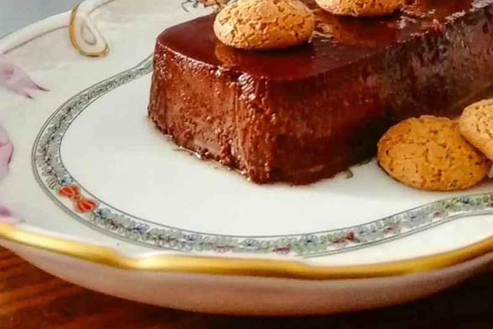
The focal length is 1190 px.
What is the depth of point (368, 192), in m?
0.42
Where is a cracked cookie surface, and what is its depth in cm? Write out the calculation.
Location: (431, 155)
Opposite edges: (380, 141), (488, 170)
Size in the image = √((488 − 380)² + (170 − 141)²) = 112 px
Actual size ≈ 3.9 cm
Distance from the camera = focal length × actual size / size in the image = 1190 × 3.9 / 112 = 41.4 cm
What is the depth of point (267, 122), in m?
0.43
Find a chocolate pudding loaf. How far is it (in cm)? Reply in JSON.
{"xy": [359, 70], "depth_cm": 44.7}
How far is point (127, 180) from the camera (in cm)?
42.5
